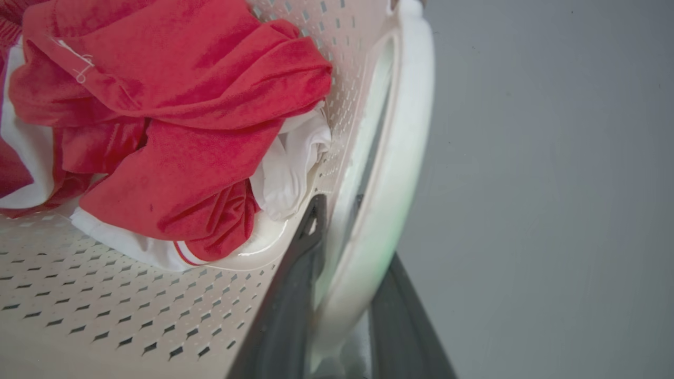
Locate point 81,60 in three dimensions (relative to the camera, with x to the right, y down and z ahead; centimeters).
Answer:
(-23.1, -11.5, 22.6)

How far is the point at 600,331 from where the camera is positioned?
392mm

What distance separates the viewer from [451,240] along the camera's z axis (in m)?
0.413

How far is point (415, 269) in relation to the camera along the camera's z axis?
1.327 feet

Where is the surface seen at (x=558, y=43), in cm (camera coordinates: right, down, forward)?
(42.0, -26.9, 47.0)

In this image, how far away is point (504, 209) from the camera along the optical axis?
423mm

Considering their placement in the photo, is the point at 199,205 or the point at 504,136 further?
the point at 504,136

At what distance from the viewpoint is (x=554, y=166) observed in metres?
0.437

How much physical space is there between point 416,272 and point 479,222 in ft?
0.434

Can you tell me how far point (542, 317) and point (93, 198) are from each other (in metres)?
0.615

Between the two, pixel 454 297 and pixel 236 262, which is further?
pixel 454 297

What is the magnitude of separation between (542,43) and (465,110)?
20.9cm

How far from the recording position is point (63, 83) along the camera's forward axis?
234 mm

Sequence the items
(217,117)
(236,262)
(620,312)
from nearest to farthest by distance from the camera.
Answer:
(217,117) → (236,262) → (620,312)

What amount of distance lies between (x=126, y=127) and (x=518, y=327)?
0.585 m

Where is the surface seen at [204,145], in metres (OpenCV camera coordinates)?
(-0.129, -0.041, 0.255)

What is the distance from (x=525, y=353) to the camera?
38.6 centimetres

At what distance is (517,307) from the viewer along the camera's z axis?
39.7 centimetres

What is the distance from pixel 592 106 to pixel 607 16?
0.208 metres

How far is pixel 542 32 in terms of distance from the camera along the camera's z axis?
0.473m

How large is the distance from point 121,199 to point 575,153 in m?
0.663

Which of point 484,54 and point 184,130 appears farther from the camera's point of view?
point 484,54

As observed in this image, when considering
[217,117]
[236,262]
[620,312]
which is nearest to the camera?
[217,117]
